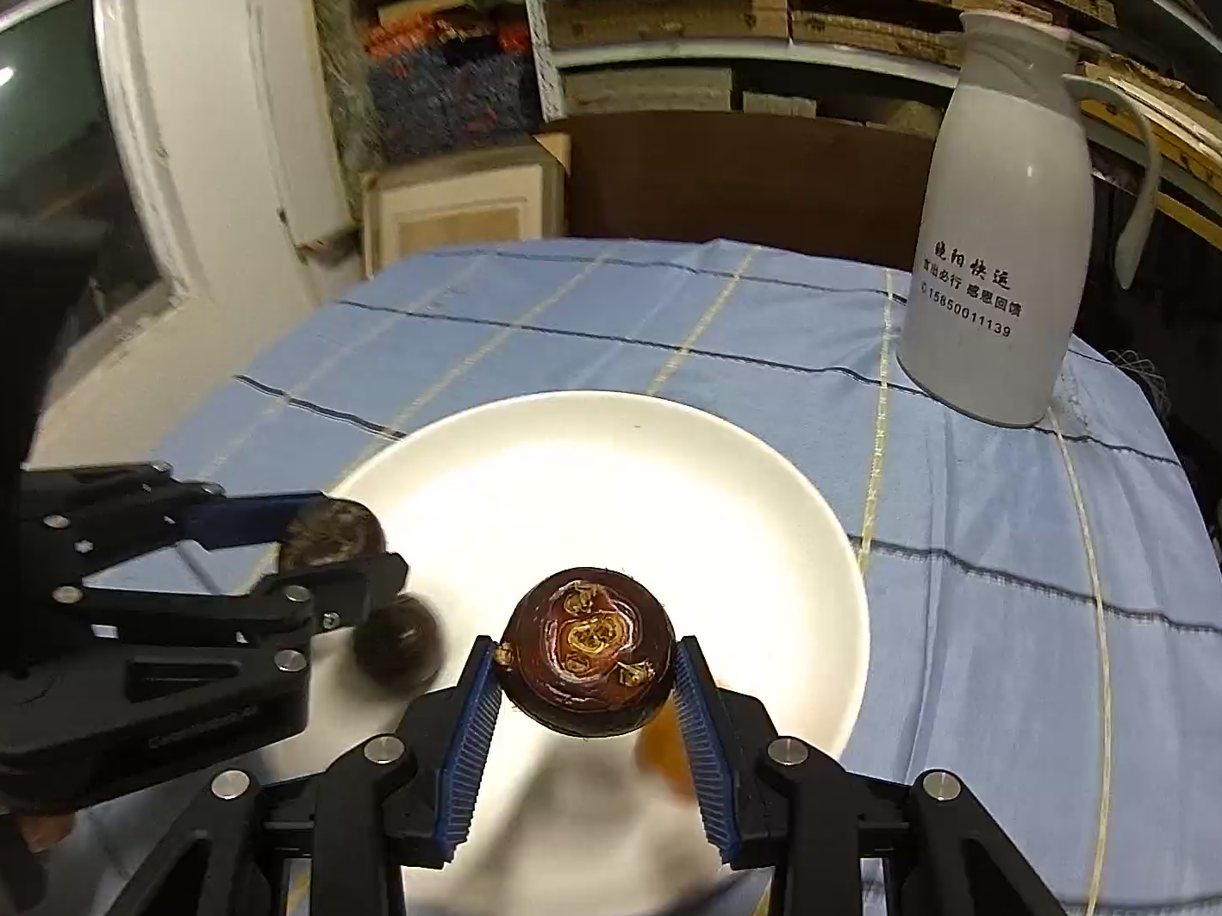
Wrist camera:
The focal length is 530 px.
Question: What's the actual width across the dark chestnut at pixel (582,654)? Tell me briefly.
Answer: About 3.8 cm across.

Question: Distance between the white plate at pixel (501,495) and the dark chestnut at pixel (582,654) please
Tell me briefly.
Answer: Best guess: 18.0 cm.

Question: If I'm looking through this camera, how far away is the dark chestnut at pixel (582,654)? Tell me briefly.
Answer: 11.0 cm from the camera.

